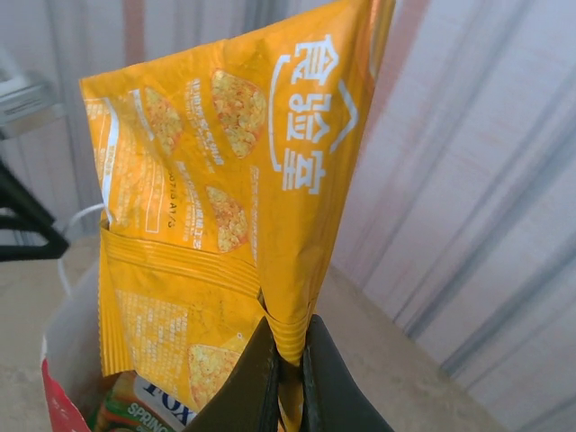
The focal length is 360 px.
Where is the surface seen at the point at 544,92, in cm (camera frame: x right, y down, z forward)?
(31.4, -14.7, 42.6)

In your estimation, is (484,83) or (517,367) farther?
(517,367)

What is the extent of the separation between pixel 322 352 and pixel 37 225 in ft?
0.82

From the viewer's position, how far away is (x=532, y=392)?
0.53 meters

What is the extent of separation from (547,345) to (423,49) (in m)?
0.46

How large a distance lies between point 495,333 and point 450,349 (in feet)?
0.31

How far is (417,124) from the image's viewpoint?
0.56 meters

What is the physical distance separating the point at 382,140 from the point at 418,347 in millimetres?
390

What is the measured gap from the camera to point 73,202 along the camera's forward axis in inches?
27.37

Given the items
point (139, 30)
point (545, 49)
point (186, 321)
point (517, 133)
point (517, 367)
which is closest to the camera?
point (186, 321)

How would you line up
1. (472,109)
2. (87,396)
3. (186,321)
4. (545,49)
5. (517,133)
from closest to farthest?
1. (186,321)
2. (87,396)
3. (545,49)
4. (517,133)
5. (472,109)

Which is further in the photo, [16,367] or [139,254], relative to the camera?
[16,367]

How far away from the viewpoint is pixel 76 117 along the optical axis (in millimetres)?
604

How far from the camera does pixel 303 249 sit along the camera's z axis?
0.260ft

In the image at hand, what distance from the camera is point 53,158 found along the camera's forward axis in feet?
2.04

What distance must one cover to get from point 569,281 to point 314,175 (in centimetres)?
53.6

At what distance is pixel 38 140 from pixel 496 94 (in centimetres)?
70.4

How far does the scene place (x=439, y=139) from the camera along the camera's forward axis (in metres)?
0.54

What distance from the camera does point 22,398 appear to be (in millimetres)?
460

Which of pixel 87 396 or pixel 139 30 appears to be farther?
pixel 139 30

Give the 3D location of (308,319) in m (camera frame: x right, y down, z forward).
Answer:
(0.005, 0.025, 0.084)

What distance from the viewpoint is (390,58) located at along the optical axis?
1.834 ft

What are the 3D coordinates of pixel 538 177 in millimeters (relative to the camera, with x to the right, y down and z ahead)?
(325, -46, 452)
